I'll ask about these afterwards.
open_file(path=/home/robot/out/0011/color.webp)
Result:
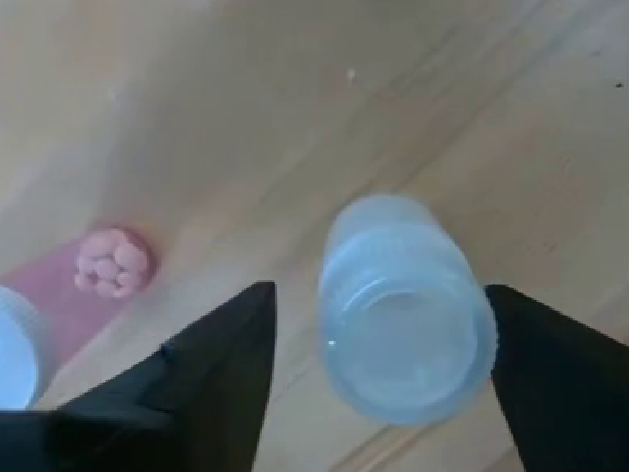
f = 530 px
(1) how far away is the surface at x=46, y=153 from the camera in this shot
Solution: 15.3 cm
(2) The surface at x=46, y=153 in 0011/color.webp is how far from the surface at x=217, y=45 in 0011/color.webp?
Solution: 5.8 cm
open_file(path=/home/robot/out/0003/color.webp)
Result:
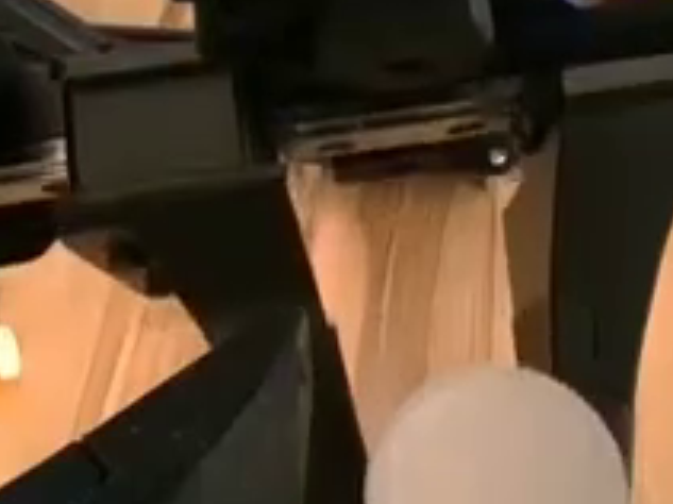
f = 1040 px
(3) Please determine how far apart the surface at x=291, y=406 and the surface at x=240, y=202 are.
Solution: 4.9 cm
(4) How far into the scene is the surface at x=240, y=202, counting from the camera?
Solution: 13.8 cm
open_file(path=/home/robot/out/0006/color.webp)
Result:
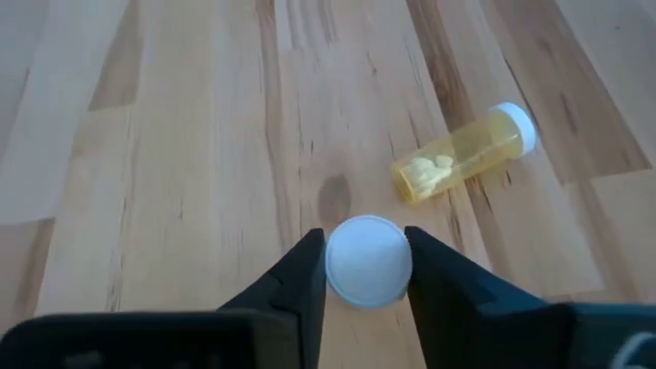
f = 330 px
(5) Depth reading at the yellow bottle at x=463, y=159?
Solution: 16.5 cm
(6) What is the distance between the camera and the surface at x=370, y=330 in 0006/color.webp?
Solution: 14.2 cm
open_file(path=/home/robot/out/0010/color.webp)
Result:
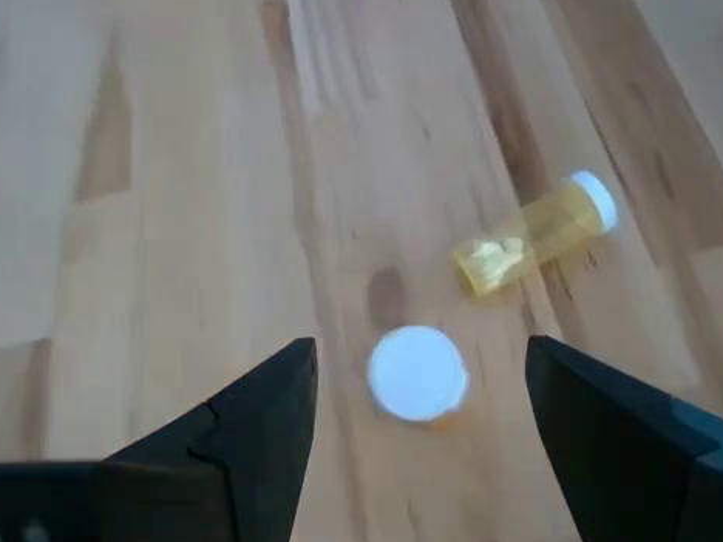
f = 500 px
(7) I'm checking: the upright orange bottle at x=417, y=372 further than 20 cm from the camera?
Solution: no
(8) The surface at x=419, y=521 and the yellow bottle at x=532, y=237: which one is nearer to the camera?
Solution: the surface at x=419, y=521
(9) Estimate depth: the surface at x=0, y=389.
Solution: 22.8 cm
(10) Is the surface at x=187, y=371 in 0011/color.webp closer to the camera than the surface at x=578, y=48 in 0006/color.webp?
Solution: yes
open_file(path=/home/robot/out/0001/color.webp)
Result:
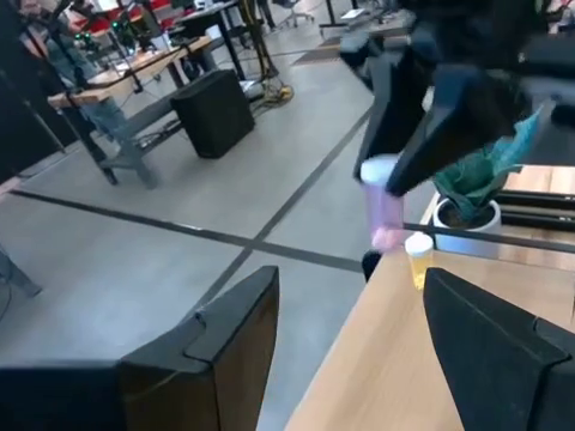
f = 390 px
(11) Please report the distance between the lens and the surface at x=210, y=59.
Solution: 395.2 cm
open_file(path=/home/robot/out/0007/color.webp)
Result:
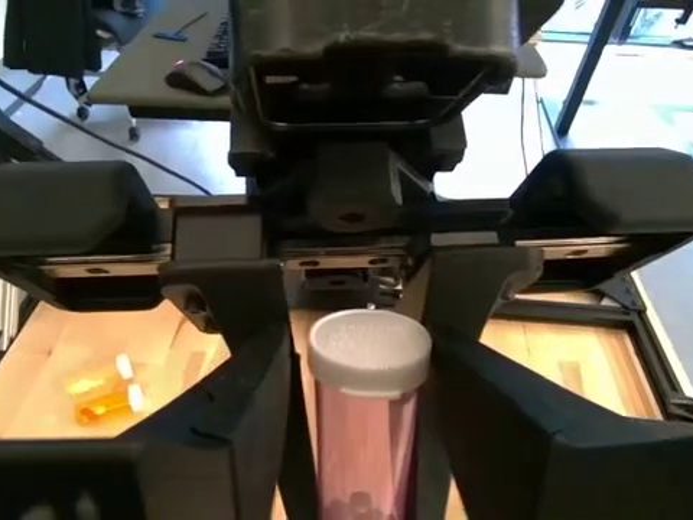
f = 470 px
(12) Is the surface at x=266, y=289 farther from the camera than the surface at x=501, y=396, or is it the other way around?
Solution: the surface at x=266, y=289
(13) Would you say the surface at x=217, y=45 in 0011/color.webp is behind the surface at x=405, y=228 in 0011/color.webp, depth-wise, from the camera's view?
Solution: yes
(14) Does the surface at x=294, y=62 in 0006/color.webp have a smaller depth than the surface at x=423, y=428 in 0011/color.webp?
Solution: no
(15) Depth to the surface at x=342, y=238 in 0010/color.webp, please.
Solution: 22.3 cm
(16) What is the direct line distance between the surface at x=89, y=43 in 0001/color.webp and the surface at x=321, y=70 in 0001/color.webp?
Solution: 241.3 cm
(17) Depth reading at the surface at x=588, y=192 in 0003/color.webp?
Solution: 13.7 cm
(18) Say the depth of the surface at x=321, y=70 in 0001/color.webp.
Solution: 461.6 cm
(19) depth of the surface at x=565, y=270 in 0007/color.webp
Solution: 12.4 cm
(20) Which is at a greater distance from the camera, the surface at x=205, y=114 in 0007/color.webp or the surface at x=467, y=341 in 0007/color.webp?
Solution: the surface at x=205, y=114 in 0007/color.webp
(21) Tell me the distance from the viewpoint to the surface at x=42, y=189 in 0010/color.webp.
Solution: 26.4 cm
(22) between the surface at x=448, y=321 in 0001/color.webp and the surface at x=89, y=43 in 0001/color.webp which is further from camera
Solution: the surface at x=89, y=43 in 0001/color.webp
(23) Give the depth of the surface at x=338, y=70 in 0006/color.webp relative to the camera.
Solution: 19.9 cm
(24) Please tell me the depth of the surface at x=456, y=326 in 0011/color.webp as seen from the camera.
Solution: 8.7 cm
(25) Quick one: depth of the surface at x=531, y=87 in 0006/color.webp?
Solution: 17.8 cm
